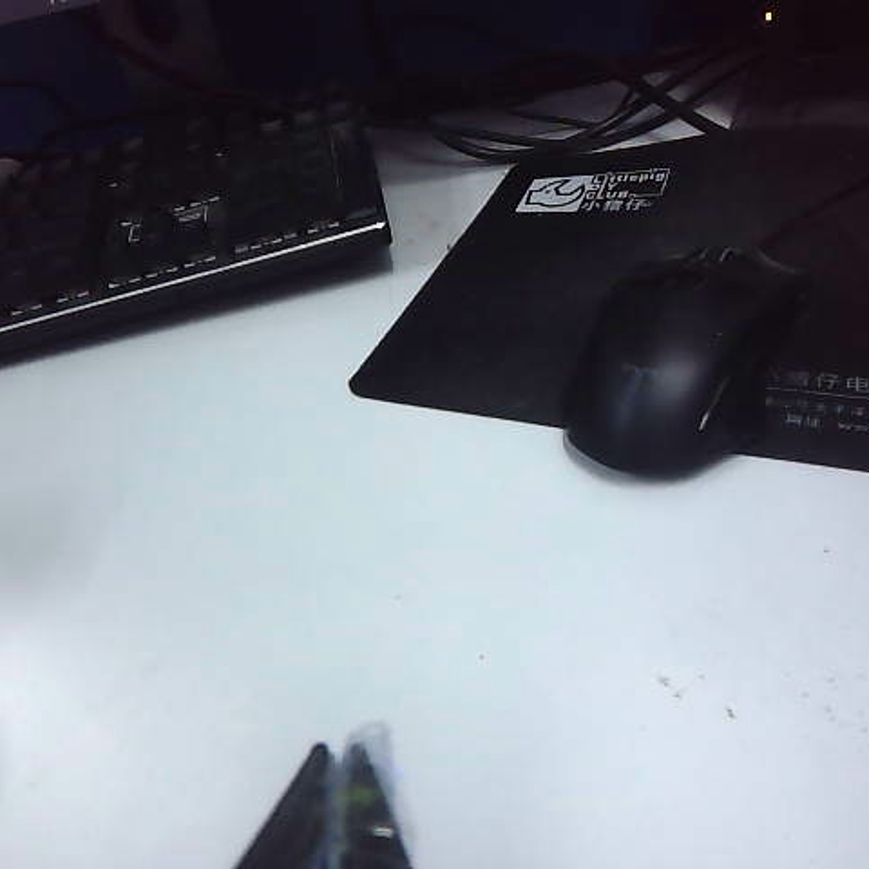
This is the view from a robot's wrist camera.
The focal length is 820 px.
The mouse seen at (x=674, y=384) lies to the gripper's right.
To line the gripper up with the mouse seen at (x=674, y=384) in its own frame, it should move 8.9 centimeters right and 4.3 centimeters down.
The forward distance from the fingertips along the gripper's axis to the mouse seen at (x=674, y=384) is 17.3 centimeters.
